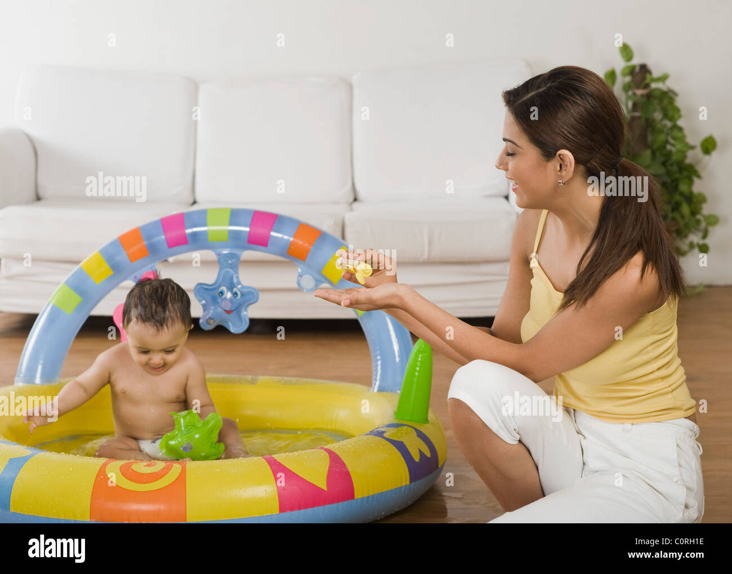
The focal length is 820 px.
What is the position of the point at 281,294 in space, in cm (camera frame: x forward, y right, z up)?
(299, -31, -3)

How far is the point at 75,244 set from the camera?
2877mm

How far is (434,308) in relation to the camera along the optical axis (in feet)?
4.25

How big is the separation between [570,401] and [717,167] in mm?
2980

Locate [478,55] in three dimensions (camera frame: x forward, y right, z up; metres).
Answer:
(3.78, 0.52, 1.07)

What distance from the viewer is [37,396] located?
6.13 feet

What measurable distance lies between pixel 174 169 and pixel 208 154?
0.16m

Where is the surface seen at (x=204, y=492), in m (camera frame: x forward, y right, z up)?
(1.40, -0.28, -0.35)

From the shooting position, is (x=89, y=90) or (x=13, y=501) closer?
(x=13, y=501)

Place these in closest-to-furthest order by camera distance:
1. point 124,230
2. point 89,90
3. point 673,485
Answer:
point 673,485 < point 124,230 < point 89,90

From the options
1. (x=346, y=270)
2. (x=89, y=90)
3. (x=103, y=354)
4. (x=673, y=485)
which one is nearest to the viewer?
(x=673, y=485)

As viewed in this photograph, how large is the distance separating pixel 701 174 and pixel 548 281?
2.88 m

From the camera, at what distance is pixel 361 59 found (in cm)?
380

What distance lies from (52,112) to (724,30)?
3.06m

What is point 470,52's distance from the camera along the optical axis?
378cm

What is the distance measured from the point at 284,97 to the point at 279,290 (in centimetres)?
96

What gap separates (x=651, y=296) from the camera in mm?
1248

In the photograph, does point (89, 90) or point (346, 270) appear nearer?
point (346, 270)

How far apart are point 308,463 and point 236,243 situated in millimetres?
709

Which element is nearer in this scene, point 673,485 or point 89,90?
point 673,485

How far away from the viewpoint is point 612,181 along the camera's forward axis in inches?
50.8

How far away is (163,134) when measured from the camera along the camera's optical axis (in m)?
3.49

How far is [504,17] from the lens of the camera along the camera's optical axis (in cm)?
376
